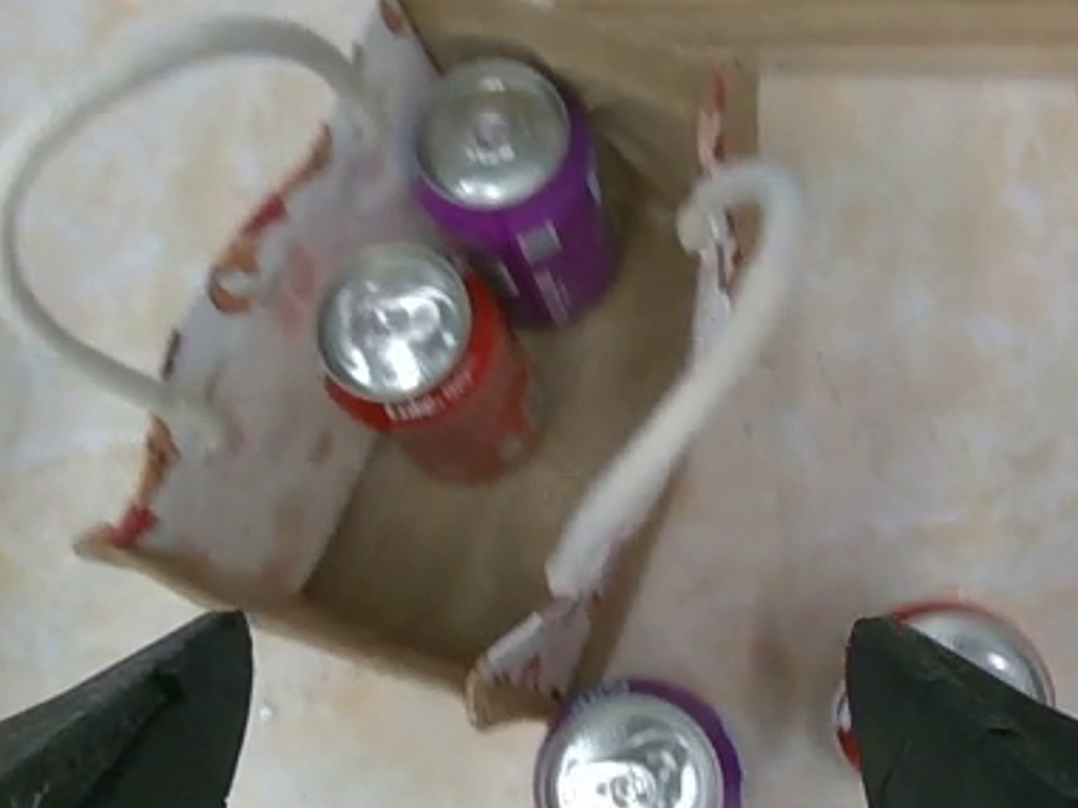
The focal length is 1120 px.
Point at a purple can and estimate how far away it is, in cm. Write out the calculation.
Position in the image: (506, 151)
Opposite edges: (455, 239), (592, 133)
Size in pixels = √((592 - 455)² + (239 - 133)²) = 173 px
Real size ≈ 5.9 cm
Distance = focal length × real size / size in pixels = 1120 × 5.9 / 173 = 38.2 cm
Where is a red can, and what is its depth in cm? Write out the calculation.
Position in the image: (424, 364)
Opposite edges: (384, 429), (488, 291)
Size in pixels = √((488 - 384)² + (429 - 291)²) = 173 px
Real size ≈ 5.8 cm
Distance = focal length × real size / size in pixels = 1120 × 5.8 / 173 = 37.5 cm
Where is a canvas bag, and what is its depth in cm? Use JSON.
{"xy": [273, 511], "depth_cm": 41.4}
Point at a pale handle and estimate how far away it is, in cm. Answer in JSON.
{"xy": [211, 38], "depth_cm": 28.7}
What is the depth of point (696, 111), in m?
0.347
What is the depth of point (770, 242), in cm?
23.7
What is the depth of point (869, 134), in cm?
47.8
